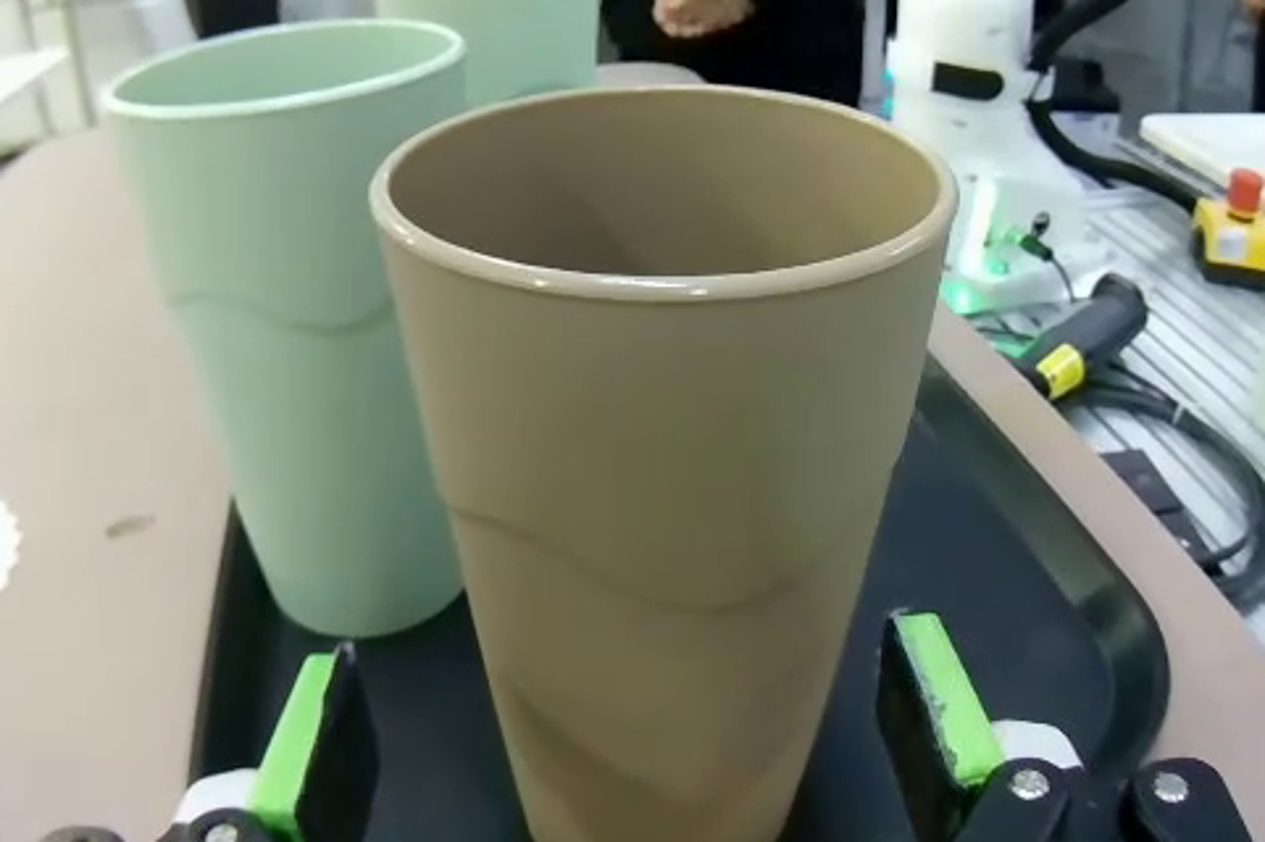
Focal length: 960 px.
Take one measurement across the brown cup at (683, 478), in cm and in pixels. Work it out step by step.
Real span ~ 7.0 cm
Edge pixels: (454, 534), (909, 424)
Apparent span = sqrt((909 - 454)**2 + (534 - 424)**2) = 468 px
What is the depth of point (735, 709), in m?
0.15
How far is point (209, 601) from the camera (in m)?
0.28
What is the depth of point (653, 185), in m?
0.18
